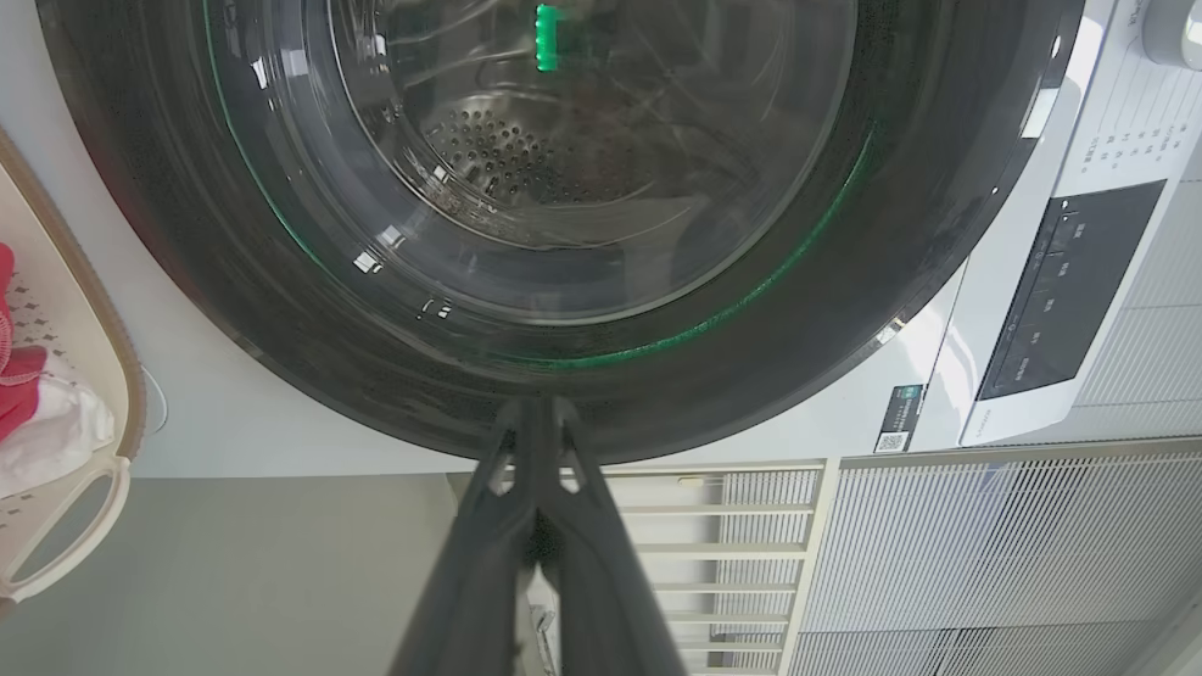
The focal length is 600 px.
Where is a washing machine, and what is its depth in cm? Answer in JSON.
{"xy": [700, 162], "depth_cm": 35.4}
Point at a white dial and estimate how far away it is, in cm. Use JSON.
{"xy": [1187, 12], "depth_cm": 27.7}
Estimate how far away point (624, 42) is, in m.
0.334
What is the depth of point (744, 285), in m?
0.353
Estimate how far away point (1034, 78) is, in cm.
25.6
